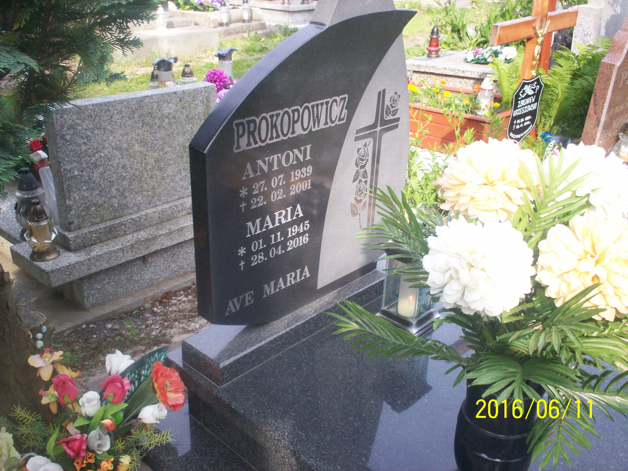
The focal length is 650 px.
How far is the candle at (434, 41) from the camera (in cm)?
559.3
